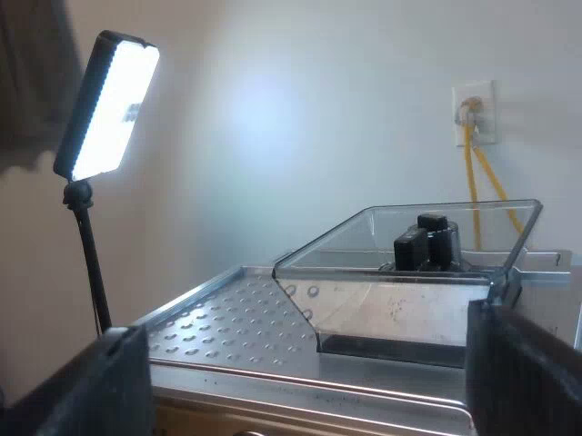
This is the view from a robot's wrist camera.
Query: Which has more distance from the camera: the thin black stand @ (90, 250) or the surface at (155, 346)?
Result: The thin black stand @ (90, 250).
Query: Estimate the distance from the camera to the surface at (509, 136).
Result: 1.07 m.
Query: 0.1 m — is the surface at (561, 381) closer than that to the camera? Yes or no?
Result: Yes.
Query: Of the surface at (3, 252) and the surface at (210, 130), which has the smaller depth?
Result: The surface at (210, 130).
Query: How far does the surface at (25, 241) lie from the point of view of this shot?
Result: 1.85 m.
